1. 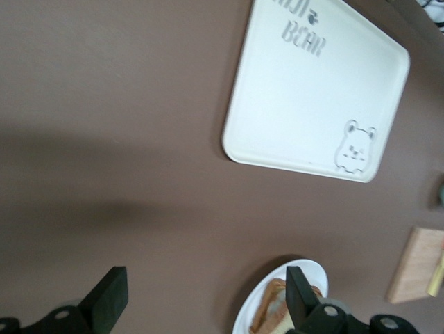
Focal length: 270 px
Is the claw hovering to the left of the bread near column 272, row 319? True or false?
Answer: true
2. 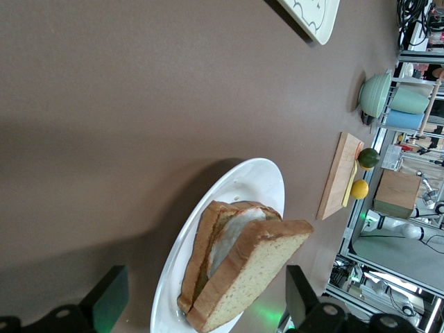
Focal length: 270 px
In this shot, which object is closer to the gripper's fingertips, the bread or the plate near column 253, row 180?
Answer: bread
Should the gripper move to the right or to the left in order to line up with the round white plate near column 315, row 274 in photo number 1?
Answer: right
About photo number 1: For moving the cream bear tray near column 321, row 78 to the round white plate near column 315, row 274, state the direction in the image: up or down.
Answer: down
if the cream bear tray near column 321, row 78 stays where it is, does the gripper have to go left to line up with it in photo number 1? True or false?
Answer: false
